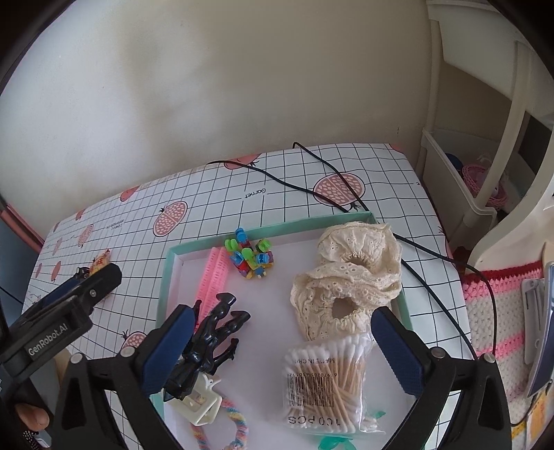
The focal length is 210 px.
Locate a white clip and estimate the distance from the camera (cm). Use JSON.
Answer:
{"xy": [199, 403], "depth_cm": 12.8}

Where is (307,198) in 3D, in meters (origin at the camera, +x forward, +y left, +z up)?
(0.271, -0.034, 0.059)

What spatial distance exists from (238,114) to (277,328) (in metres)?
0.372

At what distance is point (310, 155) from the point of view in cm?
31.9

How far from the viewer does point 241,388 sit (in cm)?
15.9

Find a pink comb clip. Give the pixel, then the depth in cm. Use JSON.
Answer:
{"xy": [214, 276], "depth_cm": 20.3}

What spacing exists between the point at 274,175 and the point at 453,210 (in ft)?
0.982

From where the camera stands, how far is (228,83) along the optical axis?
0.292 meters

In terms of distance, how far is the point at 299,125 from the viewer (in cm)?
36.4

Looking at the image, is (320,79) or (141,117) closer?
(320,79)

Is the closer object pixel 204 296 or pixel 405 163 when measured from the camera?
pixel 204 296

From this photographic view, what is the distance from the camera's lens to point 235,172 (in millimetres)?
334

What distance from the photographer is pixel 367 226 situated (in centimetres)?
17.4

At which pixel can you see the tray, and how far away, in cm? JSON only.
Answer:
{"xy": [166, 276], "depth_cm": 21.4}

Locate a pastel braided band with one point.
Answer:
(238, 425)

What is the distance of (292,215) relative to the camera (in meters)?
0.261

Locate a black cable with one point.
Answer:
(354,192)

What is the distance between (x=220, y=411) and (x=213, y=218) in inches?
9.43

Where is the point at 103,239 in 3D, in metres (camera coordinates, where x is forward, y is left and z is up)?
(0.333, 0.374, 0.010)

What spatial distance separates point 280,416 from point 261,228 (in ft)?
0.601

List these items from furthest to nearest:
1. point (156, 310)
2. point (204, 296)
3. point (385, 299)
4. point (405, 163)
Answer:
point (405, 163) > point (156, 310) > point (204, 296) > point (385, 299)

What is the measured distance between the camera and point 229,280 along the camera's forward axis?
22.2 centimetres
